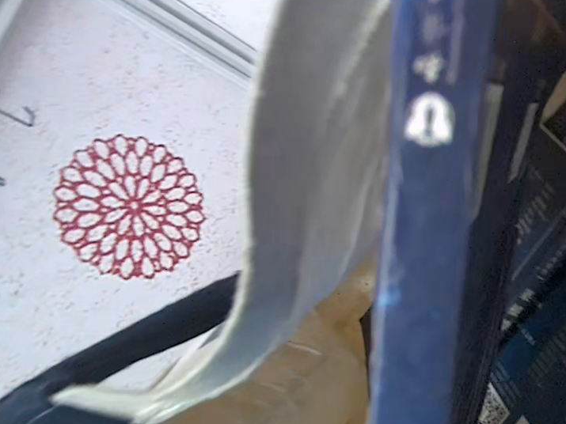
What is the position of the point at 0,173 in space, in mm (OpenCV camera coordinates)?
(-292, -36, 652)

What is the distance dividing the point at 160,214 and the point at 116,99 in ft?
0.465

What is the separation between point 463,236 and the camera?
0.199 ft

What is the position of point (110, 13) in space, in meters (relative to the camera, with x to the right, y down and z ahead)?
(-0.205, -0.230, 0.741)

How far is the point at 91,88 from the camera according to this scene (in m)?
0.713

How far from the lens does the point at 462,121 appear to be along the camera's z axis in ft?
0.192

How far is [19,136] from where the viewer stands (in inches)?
26.25

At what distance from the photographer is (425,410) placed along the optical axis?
0.212 feet

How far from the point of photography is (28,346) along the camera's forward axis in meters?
0.633

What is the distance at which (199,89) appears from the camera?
0.778 metres

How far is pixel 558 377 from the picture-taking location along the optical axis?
8.72 inches

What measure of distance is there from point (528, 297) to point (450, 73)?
222 millimetres

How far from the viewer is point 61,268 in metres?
0.661

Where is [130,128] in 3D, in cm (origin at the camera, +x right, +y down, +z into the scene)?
(-18.0, -9.5, 72.5)
